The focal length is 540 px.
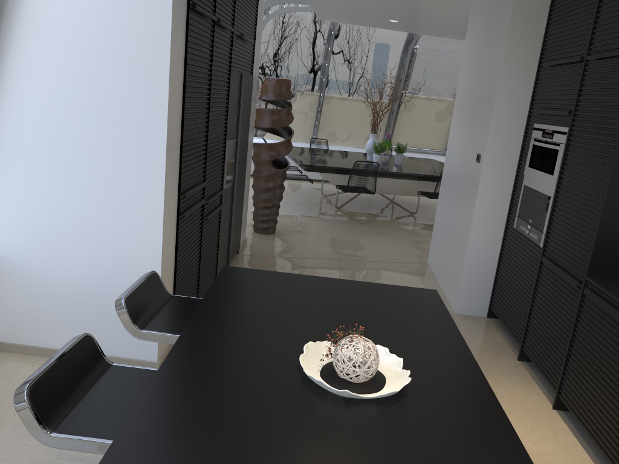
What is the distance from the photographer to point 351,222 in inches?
302

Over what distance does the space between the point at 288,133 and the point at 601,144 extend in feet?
12.9

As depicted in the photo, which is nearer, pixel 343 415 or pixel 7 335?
pixel 343 415

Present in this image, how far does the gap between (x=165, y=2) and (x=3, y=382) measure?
2182 mm

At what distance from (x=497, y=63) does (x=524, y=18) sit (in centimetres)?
36

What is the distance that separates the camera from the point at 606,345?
2777 millimetres

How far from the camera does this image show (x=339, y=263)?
565 cm

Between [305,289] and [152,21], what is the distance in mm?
1576

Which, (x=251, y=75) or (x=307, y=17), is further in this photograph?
(x=307, y=17)

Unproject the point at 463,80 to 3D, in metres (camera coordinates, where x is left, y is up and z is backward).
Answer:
(-1.54, 1.52, -5.35)

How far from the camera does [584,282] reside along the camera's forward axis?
3.04 metres

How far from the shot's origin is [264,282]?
236 cm

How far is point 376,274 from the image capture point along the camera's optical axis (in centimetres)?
543

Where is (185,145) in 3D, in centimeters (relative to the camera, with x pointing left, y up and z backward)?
(74, 52, -323)

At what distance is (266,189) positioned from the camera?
6.28 m

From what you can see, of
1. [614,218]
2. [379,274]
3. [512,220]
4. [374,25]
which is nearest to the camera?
[614,218]

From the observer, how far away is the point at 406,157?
9.92 metres

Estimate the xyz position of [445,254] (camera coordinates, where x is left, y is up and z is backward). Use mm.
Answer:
(-1325, -220, -5213)

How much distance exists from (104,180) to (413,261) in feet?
12.8

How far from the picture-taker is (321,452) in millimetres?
1271

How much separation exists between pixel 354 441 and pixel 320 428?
93mm

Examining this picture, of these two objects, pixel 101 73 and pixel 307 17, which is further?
pixel 307 17

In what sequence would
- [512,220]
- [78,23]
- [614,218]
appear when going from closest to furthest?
[78,23]
[614,218]
[512,220]
